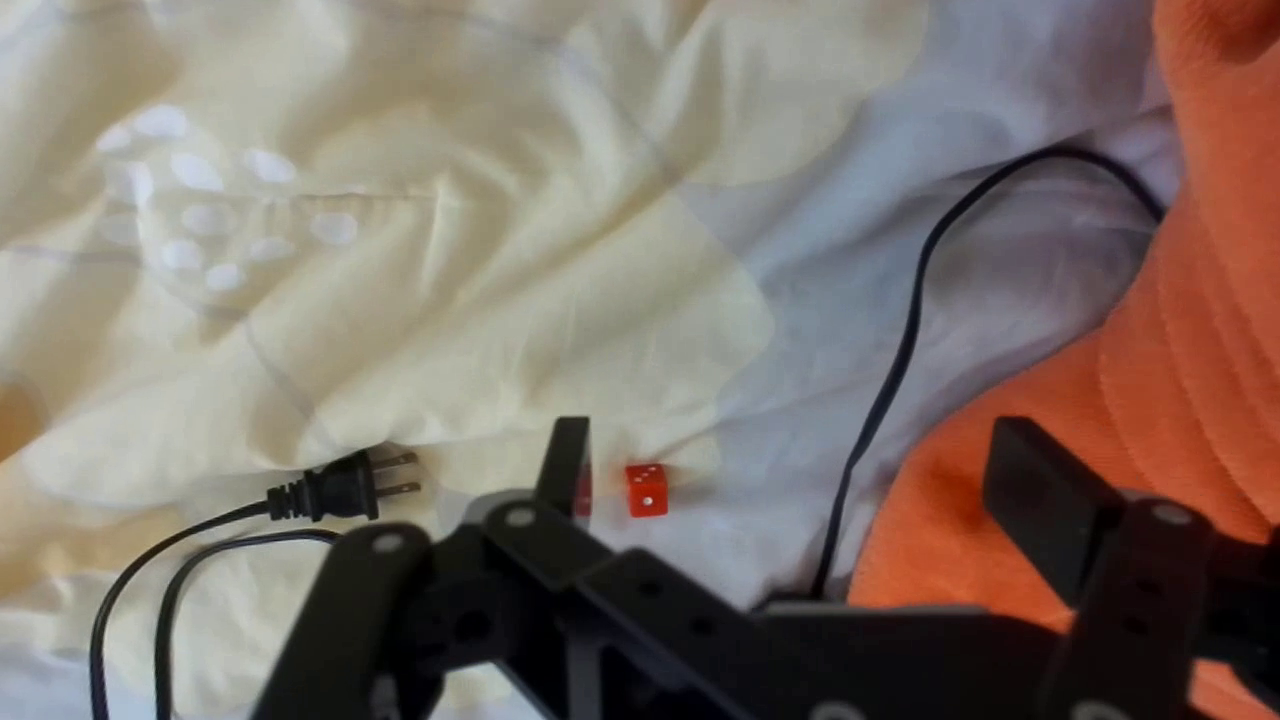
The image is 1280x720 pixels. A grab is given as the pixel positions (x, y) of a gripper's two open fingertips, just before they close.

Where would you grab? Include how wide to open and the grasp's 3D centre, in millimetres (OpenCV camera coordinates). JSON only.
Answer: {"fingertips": [[807, 371], [912, 379]], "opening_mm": 41, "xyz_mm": [78, 5, 264]}

